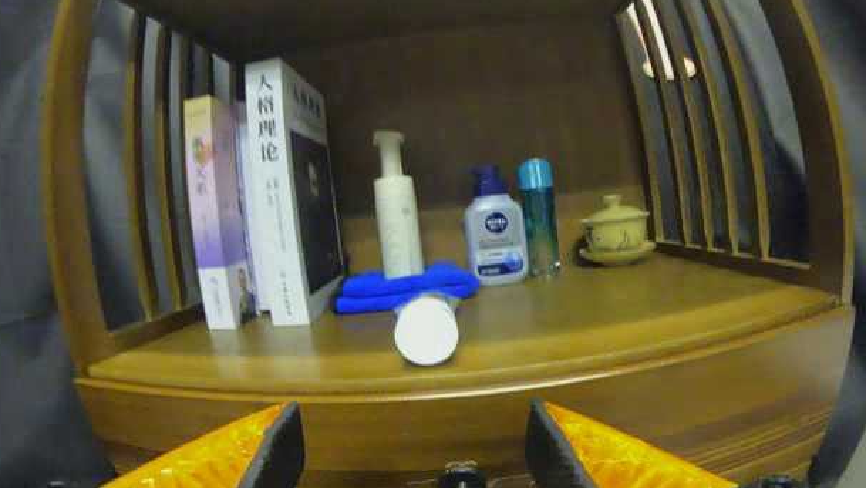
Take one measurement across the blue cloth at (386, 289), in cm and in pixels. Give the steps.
True size ≈ 12.5 cm
Edges: (337, 296), (473, 277)
Apparent size = √((473 − 337)² + (296 − 277)²) = 137 px
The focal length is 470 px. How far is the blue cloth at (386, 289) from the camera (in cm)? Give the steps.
Distance from the camera = focal length × true size / apparent size = 470 × 12.5 / 137 = 42.9 cm
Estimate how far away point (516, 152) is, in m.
0.565
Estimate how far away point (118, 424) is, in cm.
24.5
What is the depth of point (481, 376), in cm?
23.6
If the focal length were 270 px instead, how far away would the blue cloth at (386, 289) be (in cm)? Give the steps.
Distance from the camera = focal length × true size / apparent size = 270 × 12.5 / 137 = 24.6 cm
